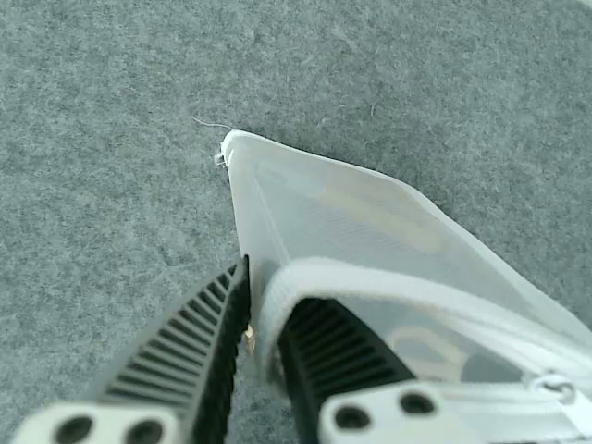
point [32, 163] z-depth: 28cm
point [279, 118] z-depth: 33cm
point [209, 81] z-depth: 32cm
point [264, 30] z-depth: 34cm
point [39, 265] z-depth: 28cm
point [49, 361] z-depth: 27cm
